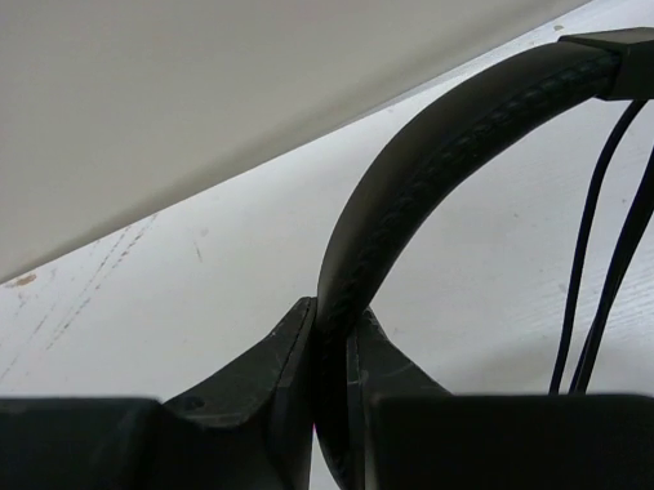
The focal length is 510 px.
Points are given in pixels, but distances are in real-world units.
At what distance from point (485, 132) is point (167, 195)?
19.02 inches

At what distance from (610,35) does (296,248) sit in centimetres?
36.9

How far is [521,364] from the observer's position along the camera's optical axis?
353 millimetres

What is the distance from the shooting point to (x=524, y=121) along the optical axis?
0.330 feet

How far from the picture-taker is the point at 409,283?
1.340 ft

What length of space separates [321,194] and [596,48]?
37.1 centimetres

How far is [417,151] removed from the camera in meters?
0.108

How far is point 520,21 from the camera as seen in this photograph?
432 millimetres

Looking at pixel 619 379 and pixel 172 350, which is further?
pixel 172 350

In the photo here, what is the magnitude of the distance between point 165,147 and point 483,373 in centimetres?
34.2

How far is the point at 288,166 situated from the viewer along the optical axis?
496 millimetres

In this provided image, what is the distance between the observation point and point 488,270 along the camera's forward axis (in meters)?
0.384

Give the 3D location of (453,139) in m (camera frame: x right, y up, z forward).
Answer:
(0.026, 0.022, 0.103)

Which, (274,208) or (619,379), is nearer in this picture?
(619,379)

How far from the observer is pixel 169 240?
0.531m

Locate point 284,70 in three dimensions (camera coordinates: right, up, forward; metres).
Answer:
(-0.035, 0.145, 0.426)

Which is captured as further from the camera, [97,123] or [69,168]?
[69,168]
